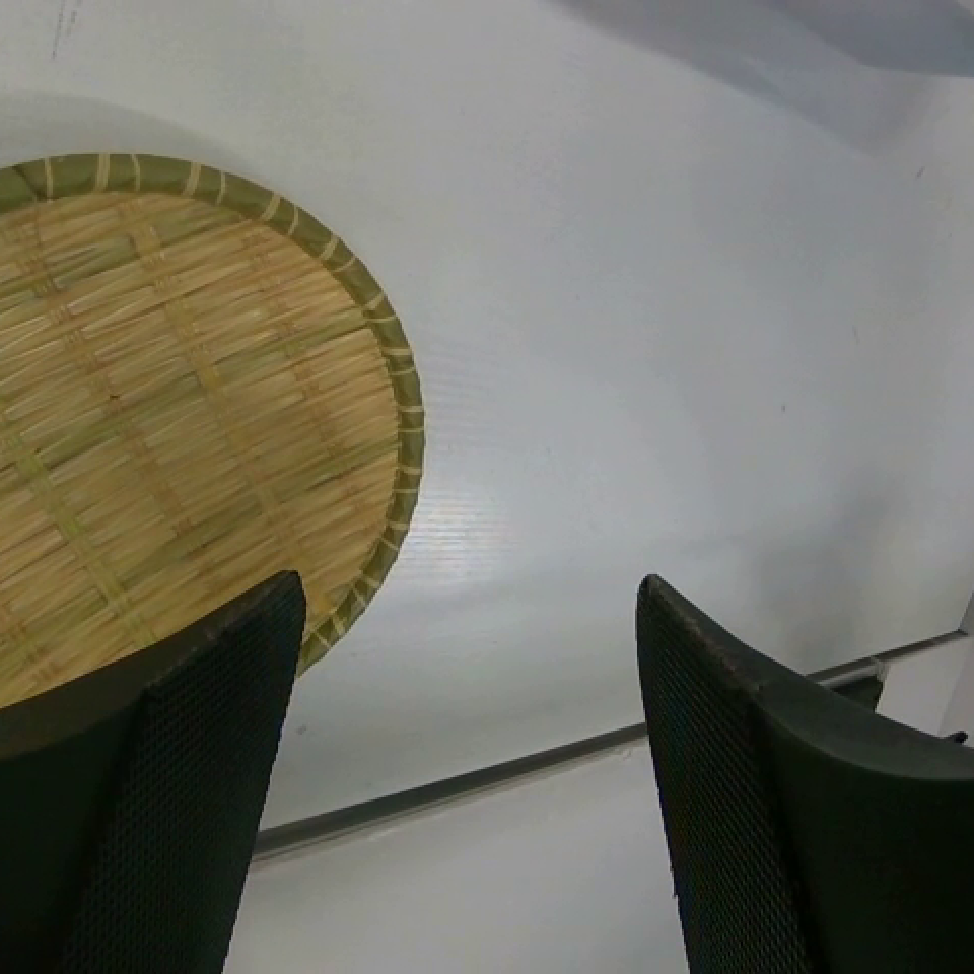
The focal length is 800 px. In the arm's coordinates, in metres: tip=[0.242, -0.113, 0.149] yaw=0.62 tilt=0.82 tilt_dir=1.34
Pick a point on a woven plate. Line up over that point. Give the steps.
Woven plate: pixel (134, 394)
Going straight down, the gripper lands at: (215, 423)
Offset right in the image: about -0.022 m
Offset up in the image: about 0.013 m
Image right, in the arm's axes = (cos(yaw), sin(yaw)) = (cos(0.62), sin(0.62)) = (0.814, 0.581)
Image up, in the arm's axes = (-sin(yaw), cos(yaw)) = (-0.581, 0.814)
Move = offset right * image right + offset up * image up = -0.022 * (0.814, 0.581) + 0.013 * (-0.581, 0.814) = (-0.025, -0.002) m
Goal = tip + move = (0.242, -0.113) + (-0.025, -0.002) = (0.217, -0.115) m
Distance to move = sqrt((-0.025)^2 + (-0.002)^2) = 0.025 m
Lined up already (within 0.02 m)? 0.025 >= 0.02, so no
